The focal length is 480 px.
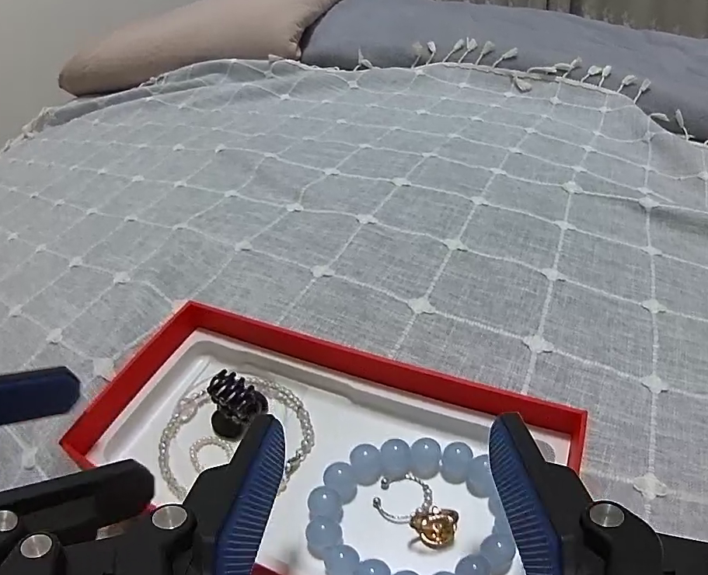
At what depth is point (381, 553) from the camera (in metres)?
0.138

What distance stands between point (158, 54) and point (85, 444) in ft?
2.828

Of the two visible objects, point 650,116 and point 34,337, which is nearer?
point 34,337

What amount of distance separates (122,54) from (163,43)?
0.094 meters

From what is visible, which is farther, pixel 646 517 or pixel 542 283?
pixel 542 283

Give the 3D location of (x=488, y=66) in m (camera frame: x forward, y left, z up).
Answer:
(0.654, -0.199, 0.338)

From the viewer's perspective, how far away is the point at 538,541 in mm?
73

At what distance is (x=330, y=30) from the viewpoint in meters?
0.821

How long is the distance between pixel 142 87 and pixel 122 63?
0.137 m

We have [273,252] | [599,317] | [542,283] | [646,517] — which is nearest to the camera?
[646,517]

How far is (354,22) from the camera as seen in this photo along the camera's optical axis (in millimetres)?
822

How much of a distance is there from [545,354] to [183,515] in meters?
0.218

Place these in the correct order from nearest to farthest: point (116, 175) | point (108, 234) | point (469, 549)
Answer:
point (469, 549) → point (108, 234) → point (116, 175)

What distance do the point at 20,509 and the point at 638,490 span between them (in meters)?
0.230

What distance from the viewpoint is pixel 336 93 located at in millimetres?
659

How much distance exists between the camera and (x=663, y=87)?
1.771 feet

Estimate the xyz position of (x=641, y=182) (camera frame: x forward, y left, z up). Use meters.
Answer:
(0.410, -0.285, 0.108)

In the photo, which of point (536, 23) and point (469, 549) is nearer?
point (469, 549)

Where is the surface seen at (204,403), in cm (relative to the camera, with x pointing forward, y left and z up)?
(19.5, 6.4, -4.9)

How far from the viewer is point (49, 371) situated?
14.8cm

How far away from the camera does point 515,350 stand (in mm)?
250

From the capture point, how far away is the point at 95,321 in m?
0.292

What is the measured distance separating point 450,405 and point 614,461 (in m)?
0.093
